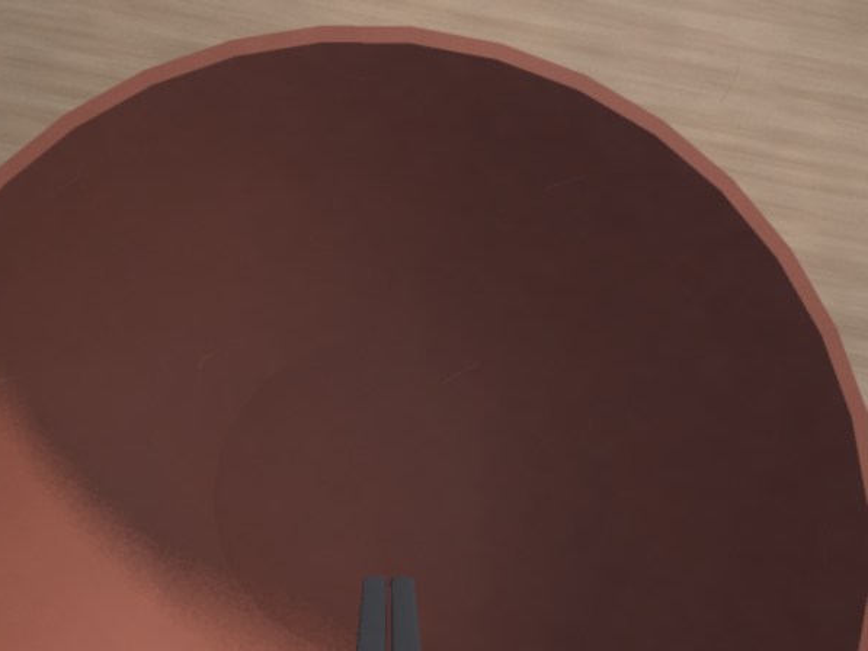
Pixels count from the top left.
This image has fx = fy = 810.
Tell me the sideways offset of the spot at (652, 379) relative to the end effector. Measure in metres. 0.059 m to the right.
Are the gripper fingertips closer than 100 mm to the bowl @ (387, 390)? Yes.
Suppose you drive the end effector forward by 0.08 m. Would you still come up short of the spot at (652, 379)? No.
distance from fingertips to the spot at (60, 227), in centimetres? 9.9 cm.
